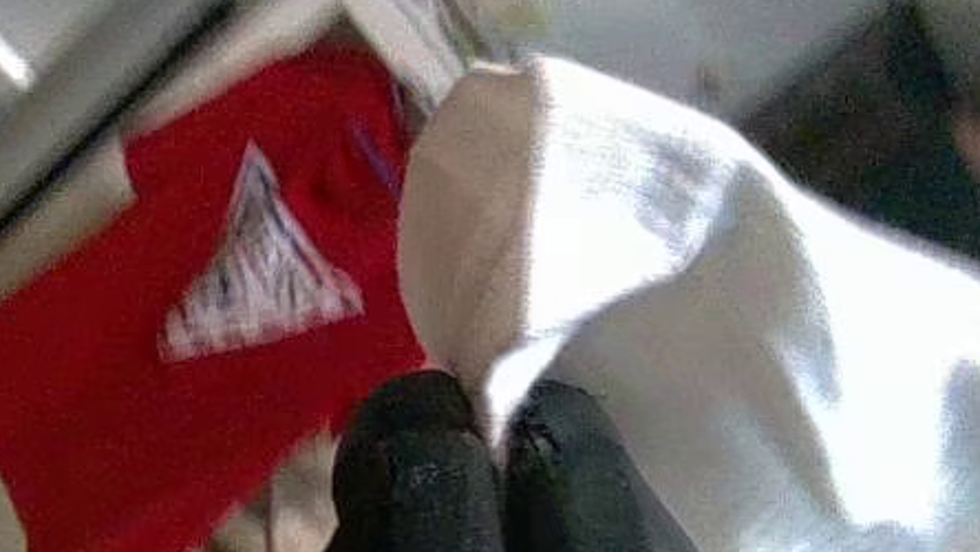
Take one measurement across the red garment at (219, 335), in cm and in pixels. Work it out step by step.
Actual size ≈ 28.7 cm
Edges: (120, 217), (303, 435)
Size in pixels = sqrt((303 - 120)^2 + (435 - 217)^2) = 285 px
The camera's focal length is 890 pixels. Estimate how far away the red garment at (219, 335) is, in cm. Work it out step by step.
Distance = focal length * actual size / size in pixels = 890 * 28.7 / 285 = 89.6 cm
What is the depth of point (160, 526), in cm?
86.7
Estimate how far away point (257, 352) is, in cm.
84.0
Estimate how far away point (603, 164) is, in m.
0.086
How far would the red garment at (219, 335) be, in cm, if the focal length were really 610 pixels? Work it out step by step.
Distance = focal length * actual size / size in pixels = 610 * 28.7 / 285 = 61.4 cm
